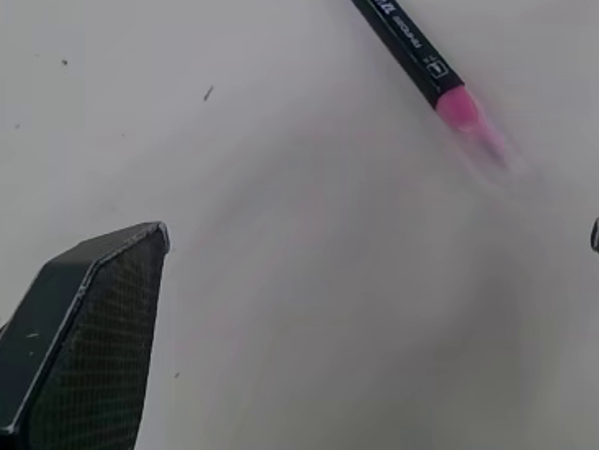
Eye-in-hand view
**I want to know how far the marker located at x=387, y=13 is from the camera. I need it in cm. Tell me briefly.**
Around 18 cm.

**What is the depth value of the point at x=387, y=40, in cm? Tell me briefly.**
About 18 cm from the camera.

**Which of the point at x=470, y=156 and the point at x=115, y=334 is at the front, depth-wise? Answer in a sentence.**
The point at x=115, y=334 is nearer the lens.

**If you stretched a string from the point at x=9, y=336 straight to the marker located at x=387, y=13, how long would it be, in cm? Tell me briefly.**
Looks like 15 cm.

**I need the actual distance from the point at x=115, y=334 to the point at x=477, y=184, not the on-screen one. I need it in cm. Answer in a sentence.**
I'd say 12 cm.

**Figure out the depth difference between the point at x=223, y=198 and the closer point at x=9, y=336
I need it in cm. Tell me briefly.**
10 cm farther.

